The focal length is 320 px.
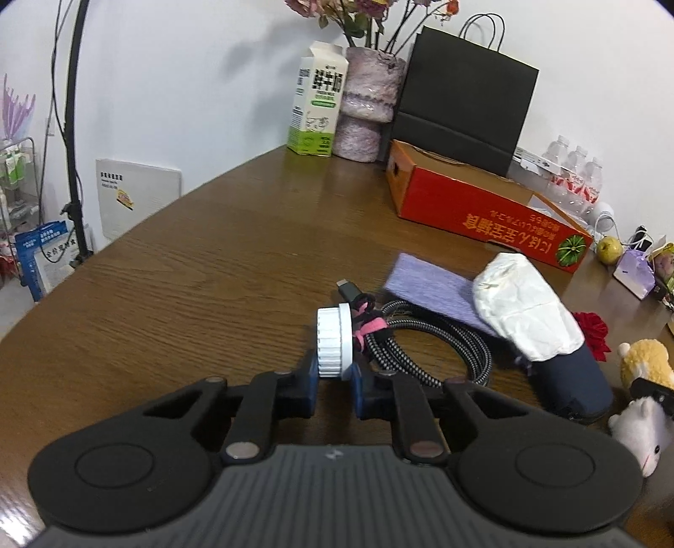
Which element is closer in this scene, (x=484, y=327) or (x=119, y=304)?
(x=119, y=304)

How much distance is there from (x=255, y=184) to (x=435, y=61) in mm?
429

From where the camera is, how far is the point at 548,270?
0.383m

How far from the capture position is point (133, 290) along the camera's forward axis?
0.613ft

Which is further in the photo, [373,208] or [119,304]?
[373,208]

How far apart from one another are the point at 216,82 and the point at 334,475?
88.0 centimetres

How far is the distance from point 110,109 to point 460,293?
1135mm

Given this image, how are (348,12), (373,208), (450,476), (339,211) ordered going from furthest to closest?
1. (348,12)
2. (373,208)
3. (339,211)
4. (450,476)

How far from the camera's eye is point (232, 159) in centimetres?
77.1

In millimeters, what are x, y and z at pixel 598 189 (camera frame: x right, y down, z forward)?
(665, -233, 560)

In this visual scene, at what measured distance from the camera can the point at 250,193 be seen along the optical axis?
0.361 metres

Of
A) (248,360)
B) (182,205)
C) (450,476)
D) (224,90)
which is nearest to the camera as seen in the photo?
(450,476)

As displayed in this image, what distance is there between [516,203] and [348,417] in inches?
13.88

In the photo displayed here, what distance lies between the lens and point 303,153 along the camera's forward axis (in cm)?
57.0

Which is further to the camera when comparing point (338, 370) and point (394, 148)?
point (394, 148)

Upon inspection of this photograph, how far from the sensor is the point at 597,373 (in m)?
0.169

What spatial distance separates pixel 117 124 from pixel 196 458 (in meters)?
1.128

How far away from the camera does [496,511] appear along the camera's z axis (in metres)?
0.038

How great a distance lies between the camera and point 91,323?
0.502ft

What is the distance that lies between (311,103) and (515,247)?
1.405 ft

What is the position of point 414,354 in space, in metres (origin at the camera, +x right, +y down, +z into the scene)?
(0.051, 0.047, 0.195)

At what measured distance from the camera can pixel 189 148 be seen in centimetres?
77.1

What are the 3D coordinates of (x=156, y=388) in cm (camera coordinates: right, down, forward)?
(-9.1, 5.5, 13.5)
